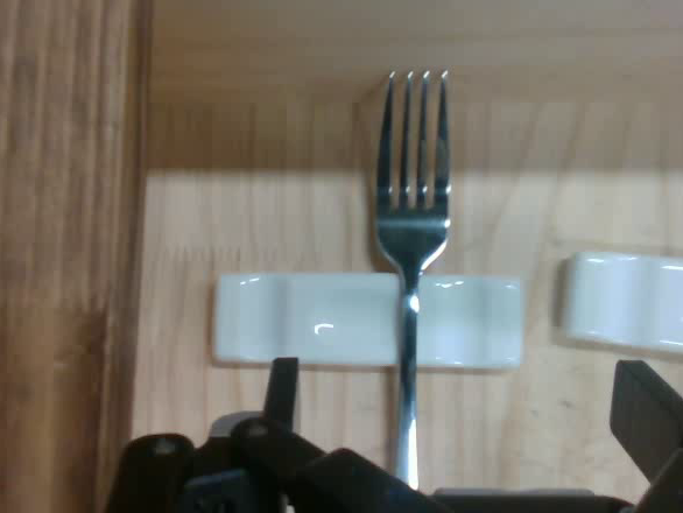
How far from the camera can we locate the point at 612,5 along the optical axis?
247mm

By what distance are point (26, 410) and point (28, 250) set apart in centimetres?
3.9

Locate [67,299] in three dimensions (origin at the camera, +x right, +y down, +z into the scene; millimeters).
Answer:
(-67, 10, 173)

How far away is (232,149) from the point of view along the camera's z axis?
0.293m

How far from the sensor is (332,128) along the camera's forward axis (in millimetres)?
291

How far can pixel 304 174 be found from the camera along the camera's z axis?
289mm

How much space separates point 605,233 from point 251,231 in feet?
0.458

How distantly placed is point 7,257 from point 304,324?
12.2 cm

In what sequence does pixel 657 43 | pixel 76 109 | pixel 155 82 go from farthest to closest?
pixel 155 82
pixel 657 43
pixel 76 109

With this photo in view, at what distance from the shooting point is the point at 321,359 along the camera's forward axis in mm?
272

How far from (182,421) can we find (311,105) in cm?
13.8

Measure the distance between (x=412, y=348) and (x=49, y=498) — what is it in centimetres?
14.1

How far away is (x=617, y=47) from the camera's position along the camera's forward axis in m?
0.259

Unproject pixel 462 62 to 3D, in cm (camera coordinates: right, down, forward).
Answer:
(4.6, -7.3, 26.7)

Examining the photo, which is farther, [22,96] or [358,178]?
[358,178]

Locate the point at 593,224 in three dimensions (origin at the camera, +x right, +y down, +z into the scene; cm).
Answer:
(9.8, -1.3, 27.7)

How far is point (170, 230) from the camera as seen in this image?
0.952 feet

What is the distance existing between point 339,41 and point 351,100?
32 millimetres

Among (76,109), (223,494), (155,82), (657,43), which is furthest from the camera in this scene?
(155,82)

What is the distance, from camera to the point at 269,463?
119mm

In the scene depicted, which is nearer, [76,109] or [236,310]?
[76,109]

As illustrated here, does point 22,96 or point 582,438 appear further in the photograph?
point 582,438

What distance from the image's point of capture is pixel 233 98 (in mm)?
295
